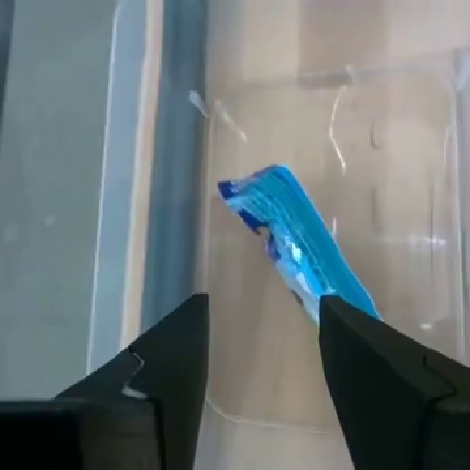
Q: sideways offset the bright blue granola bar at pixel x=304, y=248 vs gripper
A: 2.2 cm right.
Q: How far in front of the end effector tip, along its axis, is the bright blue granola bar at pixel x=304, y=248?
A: 6.5 cm.
